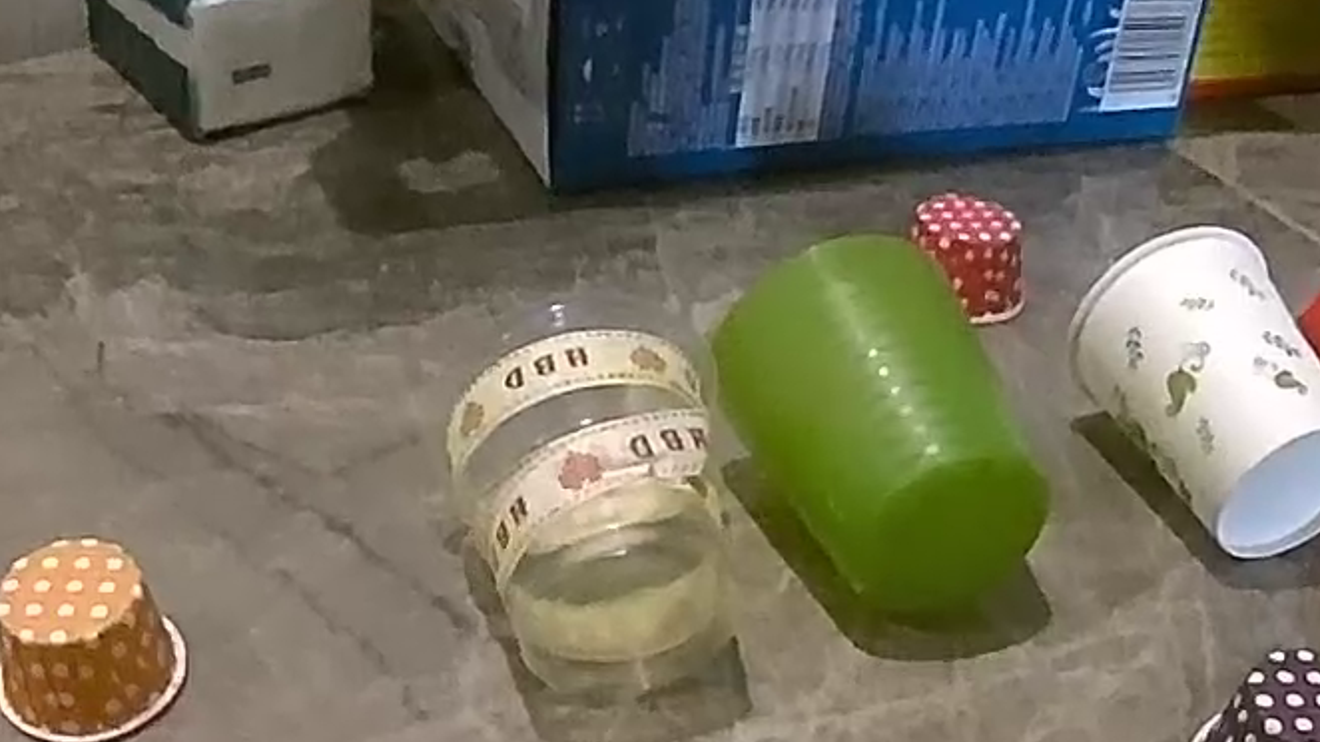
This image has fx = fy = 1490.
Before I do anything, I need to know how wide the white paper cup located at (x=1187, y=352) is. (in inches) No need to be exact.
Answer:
I'd say 2 in.
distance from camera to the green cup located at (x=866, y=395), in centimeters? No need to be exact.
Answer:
37 cm, roughly.
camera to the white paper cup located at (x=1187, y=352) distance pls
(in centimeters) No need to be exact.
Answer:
Its depth is about 41 cm.
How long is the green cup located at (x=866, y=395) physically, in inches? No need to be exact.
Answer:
I'd guess 4 in.
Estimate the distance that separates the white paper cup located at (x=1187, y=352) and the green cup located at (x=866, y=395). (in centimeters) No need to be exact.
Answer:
10 cm
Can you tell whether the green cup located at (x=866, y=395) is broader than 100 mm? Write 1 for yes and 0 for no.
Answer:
0
